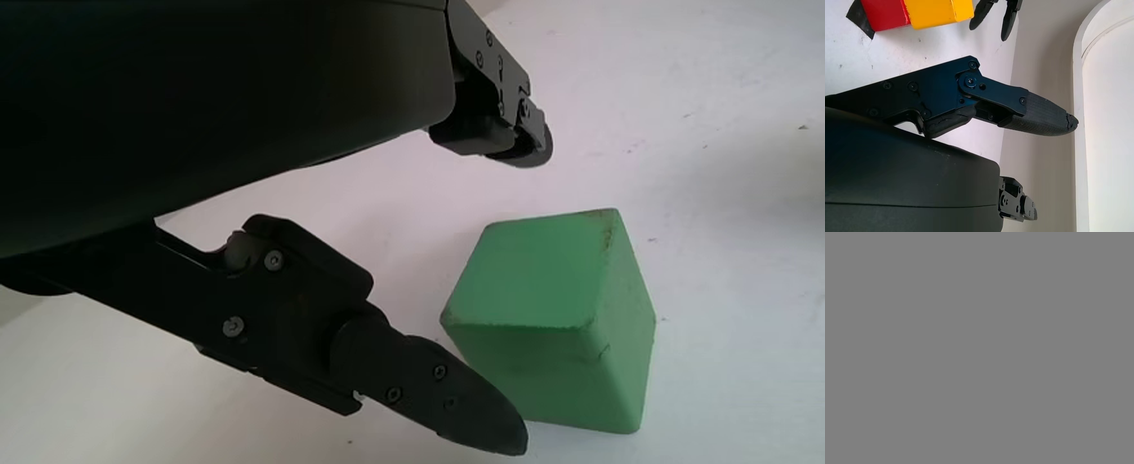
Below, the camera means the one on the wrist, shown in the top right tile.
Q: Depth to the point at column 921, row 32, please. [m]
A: 0.274 metres
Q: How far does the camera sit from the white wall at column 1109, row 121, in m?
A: 0.774 metres
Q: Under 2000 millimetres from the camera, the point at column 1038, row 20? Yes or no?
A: yes
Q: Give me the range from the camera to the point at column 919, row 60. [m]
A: 0.271 metres
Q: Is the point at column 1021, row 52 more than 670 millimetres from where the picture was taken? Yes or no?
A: yes
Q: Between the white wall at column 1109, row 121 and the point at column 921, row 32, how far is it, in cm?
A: 80.0 centimetres
